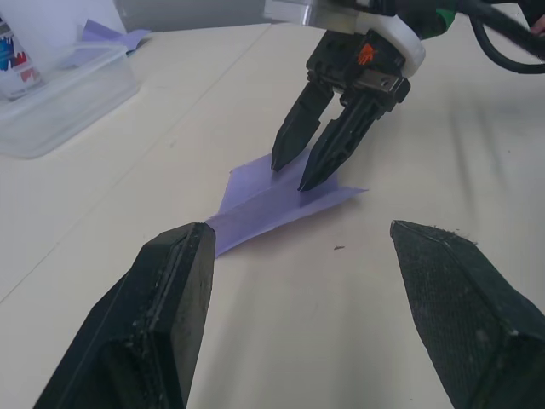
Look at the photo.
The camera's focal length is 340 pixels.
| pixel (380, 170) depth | 27 centimetres |
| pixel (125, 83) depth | 46 centimetres |
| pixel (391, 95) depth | 19 centimetres |
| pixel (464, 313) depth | 7 centimetres |
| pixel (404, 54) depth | 19 centimetres |
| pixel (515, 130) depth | 28 centimetres |
